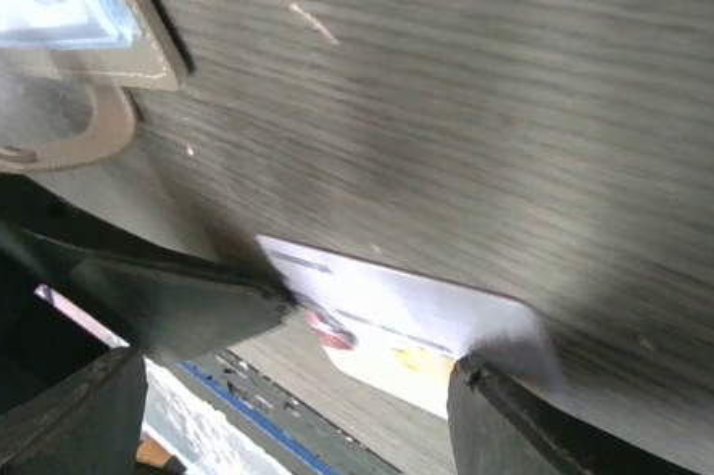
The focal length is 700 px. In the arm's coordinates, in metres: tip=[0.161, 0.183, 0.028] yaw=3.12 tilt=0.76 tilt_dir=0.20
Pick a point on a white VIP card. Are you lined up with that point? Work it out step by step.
White VIP card: pixel (395, 319)
Going straight down, the gripper lands at: (369, 290)
Offset right in the image ≈ 0.008 m
Offset up in the image ≈ -0.005 m
Image right, in the arm's axes = (cos(yaw), sin(yaw)) = (cos(3.12), sin(3.12)) = (-1.000, 0.022)
Image up, in the arm's axes = (-sin(yaw), cos(yaw)) = (-0.022, -1.000)
Move = offset right × image right + offset up × image up = 0.008 × (-1.000, 0.022) + (-0.005) × (-0.022, -1.000) = (-0.008, 0.005) m
Goal = tip + move = (0.161, 0.183) + (-0.008, 0.005) = (0.153, 0.188) m
Length of the move = √((-0.008)² + 0.005²) = 0.009 m
Lined up (within 0.02 m)? 0.009 < 0.02, so yes
